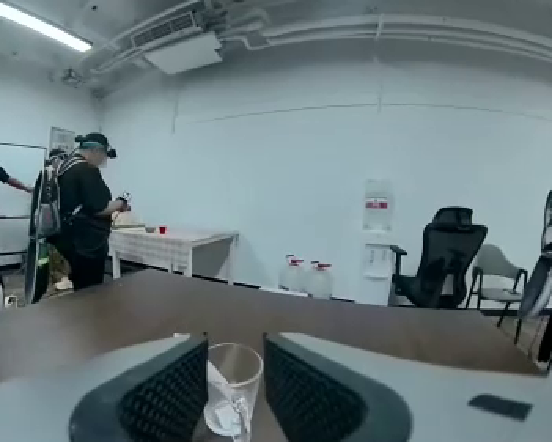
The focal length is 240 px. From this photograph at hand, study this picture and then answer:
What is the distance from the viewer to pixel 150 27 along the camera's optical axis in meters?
2.039

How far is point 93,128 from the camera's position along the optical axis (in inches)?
141.36

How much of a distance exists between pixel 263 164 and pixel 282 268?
1.278 metres

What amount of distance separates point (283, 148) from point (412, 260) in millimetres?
1911

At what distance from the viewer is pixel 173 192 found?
3.213m

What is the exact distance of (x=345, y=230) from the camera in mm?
2628

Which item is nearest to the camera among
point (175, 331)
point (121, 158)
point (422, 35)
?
point (175, 331)

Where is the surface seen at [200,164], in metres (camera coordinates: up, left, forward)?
(0.779, 1.020, 3.070)

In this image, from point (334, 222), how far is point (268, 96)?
173.9 centimetres

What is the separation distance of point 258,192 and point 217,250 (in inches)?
37.77

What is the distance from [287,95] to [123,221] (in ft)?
9.946

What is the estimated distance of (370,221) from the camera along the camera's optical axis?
244.9 centimetres

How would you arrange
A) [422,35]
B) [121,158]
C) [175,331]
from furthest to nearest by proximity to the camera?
[121,158]
[422,35]
[175,331]

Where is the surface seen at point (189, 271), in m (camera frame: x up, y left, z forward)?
(-0.450, 0.750, 1.966)

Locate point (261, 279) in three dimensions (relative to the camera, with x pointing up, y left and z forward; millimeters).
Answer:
(-731, 168, 2930)

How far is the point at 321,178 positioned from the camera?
2.665m

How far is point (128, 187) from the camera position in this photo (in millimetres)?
3470

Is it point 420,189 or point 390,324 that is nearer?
point 390,324

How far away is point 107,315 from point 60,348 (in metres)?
0.197

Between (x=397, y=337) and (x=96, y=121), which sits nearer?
(x=397, y=337)

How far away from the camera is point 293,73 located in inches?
105.37

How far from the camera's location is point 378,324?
64.8 cm

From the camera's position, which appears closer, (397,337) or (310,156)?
(397,337)
